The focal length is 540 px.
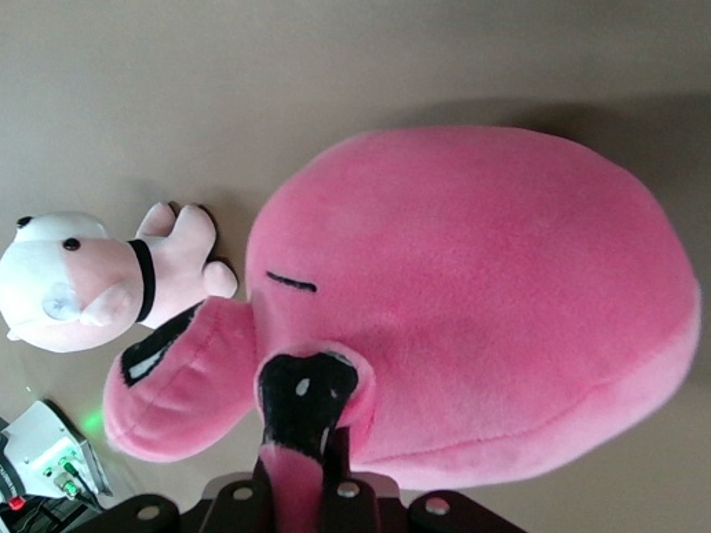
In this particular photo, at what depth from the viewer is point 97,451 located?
105.0cm

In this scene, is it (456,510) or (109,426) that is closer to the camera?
(456,510)

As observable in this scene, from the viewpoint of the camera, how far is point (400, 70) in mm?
312

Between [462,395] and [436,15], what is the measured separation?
0.210 metres

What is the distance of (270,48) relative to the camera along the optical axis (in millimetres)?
358

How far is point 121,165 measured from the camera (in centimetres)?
52.9

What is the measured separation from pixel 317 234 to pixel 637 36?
0.174 meters

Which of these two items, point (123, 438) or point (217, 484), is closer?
point (217, 484)

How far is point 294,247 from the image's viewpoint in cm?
19.7

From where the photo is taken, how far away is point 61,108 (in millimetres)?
545

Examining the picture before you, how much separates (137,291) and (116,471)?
30.77 inches

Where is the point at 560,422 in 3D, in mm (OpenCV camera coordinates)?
(67, 51, 177)

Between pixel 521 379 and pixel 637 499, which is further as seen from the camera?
pixel 637 499

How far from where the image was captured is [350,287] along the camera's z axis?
0.185 metres

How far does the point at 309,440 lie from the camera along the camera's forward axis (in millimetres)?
127

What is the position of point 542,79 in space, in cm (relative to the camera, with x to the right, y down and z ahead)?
(9.5, -9.5, 27.0)

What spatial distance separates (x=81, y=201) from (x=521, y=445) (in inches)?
23.26
